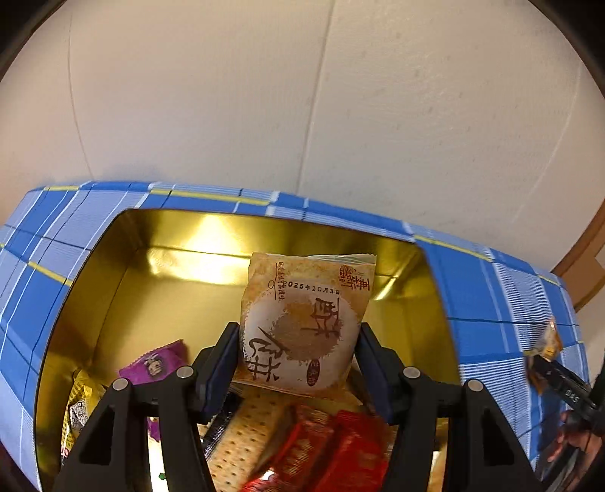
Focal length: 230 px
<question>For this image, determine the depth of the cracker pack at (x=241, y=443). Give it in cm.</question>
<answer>The camera is 9.6 centimetres from the cracker pack at (x=241, y=443).</answer>
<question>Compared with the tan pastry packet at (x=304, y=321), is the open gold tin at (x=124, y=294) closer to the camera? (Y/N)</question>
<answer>N</answer>
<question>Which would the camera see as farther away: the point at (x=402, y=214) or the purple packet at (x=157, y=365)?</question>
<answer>The point at (x=402, y=214) is further.</answer>
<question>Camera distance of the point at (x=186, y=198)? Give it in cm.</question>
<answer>Maybe 25.0 centimetres.</answer>
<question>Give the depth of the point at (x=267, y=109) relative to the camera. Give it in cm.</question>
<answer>22.0 centimetres or so.</answer>
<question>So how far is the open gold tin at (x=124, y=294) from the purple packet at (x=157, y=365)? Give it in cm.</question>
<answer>It comes to 8.5 centimetres.</answer>
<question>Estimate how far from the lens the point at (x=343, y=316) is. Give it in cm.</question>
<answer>Roughly 9.4 centimetres from the viewpoint.</answer>
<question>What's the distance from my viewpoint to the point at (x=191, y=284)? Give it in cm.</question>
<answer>That's 17.9 centimetres.</answer>
